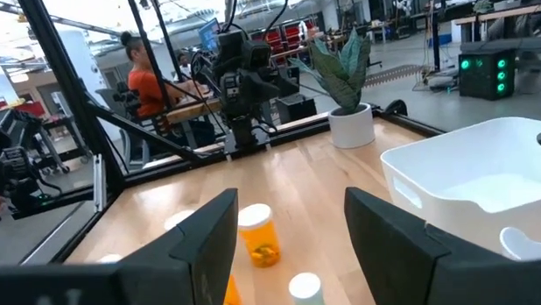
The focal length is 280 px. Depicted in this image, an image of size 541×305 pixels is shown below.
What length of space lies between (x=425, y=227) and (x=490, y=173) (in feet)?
1.42

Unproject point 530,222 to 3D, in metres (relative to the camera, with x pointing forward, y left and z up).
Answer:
(0.270, -0.250, -0.067)

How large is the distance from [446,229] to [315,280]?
142 mm

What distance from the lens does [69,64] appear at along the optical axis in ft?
2.29

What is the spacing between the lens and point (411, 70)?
167.51 inches

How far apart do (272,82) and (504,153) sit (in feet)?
1.32

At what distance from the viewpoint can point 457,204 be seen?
0.837 feet

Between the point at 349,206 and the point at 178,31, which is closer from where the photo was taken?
the point at 349,206

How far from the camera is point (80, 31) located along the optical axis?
3629 millimetres

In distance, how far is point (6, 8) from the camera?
3.58 m

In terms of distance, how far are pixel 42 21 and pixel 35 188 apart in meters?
0.46

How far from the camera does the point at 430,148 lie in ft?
1.28

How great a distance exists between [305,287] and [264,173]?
43.0 cm

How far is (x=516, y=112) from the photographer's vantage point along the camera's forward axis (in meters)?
2.60

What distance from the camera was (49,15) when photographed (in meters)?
0.67

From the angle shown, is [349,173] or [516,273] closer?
[516,273]

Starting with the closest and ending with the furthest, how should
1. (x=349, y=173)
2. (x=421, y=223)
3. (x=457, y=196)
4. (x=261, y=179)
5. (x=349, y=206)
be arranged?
(x=421, y=223) < (x=349, y=206) < (x=457, y=196) < (x=349, y=173) < (x=261, y=179)

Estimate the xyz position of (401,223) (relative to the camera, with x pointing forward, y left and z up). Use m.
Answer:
(0.074, -0.034, -0.018)

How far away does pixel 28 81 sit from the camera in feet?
12.54

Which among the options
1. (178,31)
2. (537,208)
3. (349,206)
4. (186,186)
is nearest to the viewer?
(349,206)

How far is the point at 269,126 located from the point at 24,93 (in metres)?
4.53

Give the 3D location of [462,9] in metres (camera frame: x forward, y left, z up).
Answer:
(3.243, -2.217, 1.652)

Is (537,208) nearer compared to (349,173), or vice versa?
(537,208)
